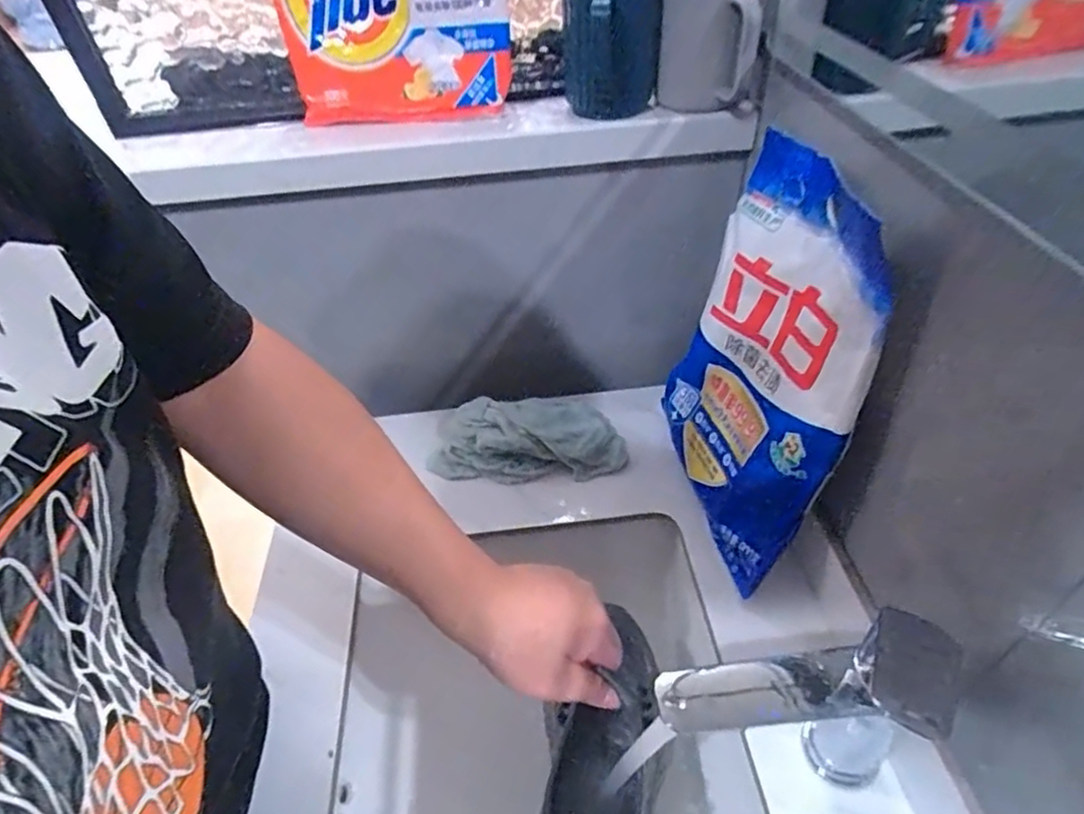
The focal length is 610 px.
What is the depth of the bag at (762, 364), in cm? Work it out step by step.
Endpoints: (859, 199), (722, 559)
Actual size ≈ 32.0 cm
Size in pixels = √((859 - 722)² + (559 - 199)²) = 385 px
Depth = focal length × actual size / size in pixels = 610 × 32.0 / 385 = 50.7 cm
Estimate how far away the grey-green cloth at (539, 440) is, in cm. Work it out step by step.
Endpoints: (435, 441), (627, 445)
Actual size ≈ 20.4 cm
Size in pixels = √((627 - 435)² + (445 - 441)²) = 192 px
Depth = focal length × actual size / size in pixels = 610 × 20.4 / 192 = 64.8 cm
